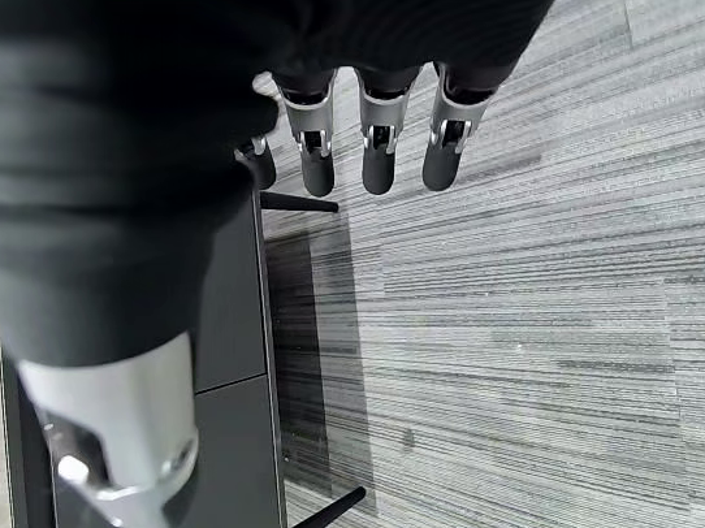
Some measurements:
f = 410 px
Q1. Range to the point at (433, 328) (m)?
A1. 0.766

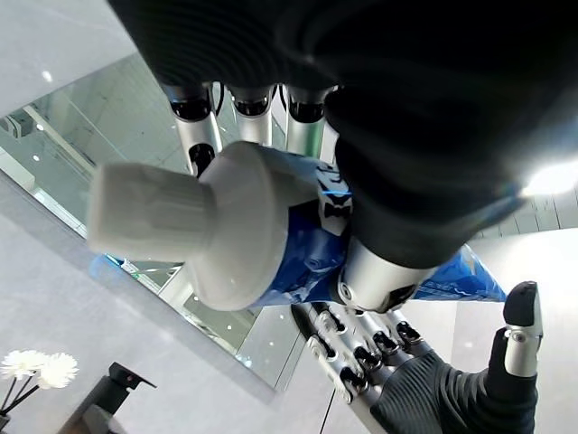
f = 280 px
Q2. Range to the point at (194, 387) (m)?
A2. 0.727

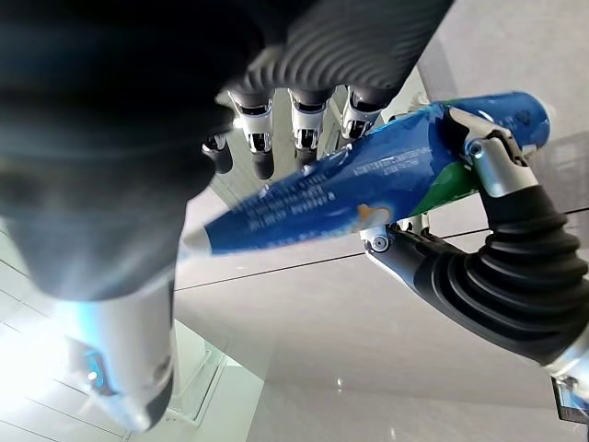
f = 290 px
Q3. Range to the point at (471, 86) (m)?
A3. 0.508

